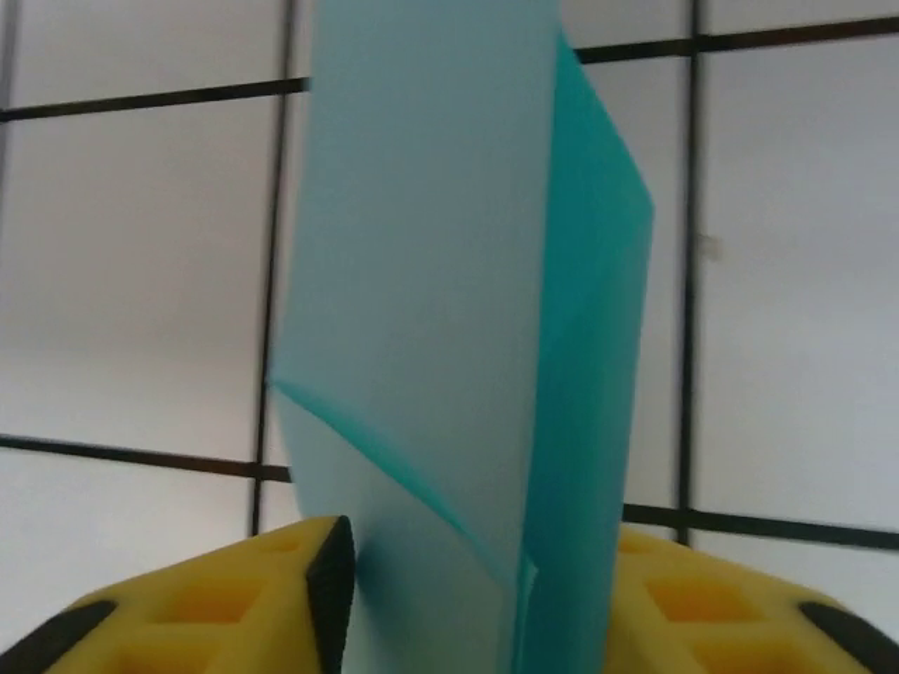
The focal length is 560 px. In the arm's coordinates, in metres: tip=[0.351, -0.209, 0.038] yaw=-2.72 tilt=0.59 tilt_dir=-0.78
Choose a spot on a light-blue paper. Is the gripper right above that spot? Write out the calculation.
Light-blue paper: pixel (488, 111)
Spot straight below the gripper: (487, 504)
Gap right in the image: about 0.002 m
Gap up in the image: about 0.086 m
Image right, in the arm's axes = (cos(yaw), sin(yaw)) = (cos(-2.72), sin(-2.72)) = (-0.912, -0.409)
Image up, in the arm's axes = (-sin(yaw), cos(yaw)) = (0.409, -0.912)
Move = gap right * image right + gap up * image up = 0.002 * (-0.912, -0.409) + 0.086 * (0.409, -0.912) = (0.033, -0.079) m
Goal = tip + move = (0.351, -0.209) + (0.033, -0.079) = (0.384, -0.288) m
Length of the move = sqrt(0.033^2 + (-0.079)^2) = 0.086 m
Lined up (within 0.02 m)? 0.086 >= 0.02, so no
